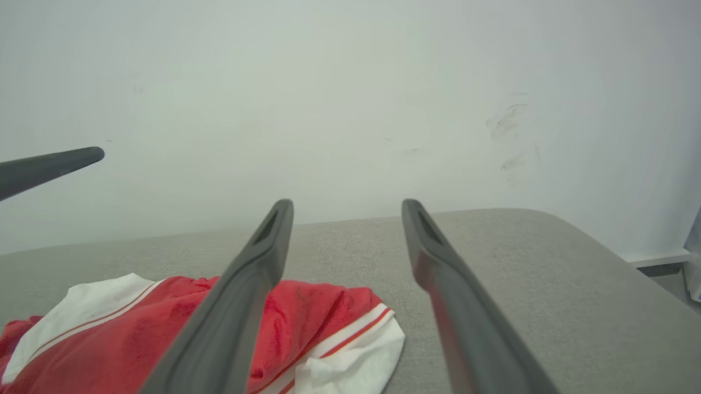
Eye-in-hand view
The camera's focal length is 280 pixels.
Report the depth value at point (309, 140). Give it in centimetres. A rough figure will do.
Roughly 56cm
Taking depth into account, what's the distance between point (309, 140) and the garment at pixel (127, 342), in centimetres? A rough figure will do.
Roughly 44cm
From point (82, 103), how far is point (399, 152), in centimetres? A rough figure will do.
Roughly 66cm
Can you tell if point (399, 152) is closer to the camera than the garment at pixel (127, 342)? Yes or no?
No
Of point (435, 107) and point (610, 323), which is a longer way from the camera?
Point (435, 107)
Guess how far point (82, 103) is from the lens. Give it in centimetres. A rough figure will do.
Roughly 52cm
From this vantage point, how far off is point (454, 216), in centimetres? A rough figure will do.
Roughly 45cm
Tell me how far into the scene point (298, 118) sits, measured from the camera. Give it in centimetres. A rough figure will do.
Roughly 54cm
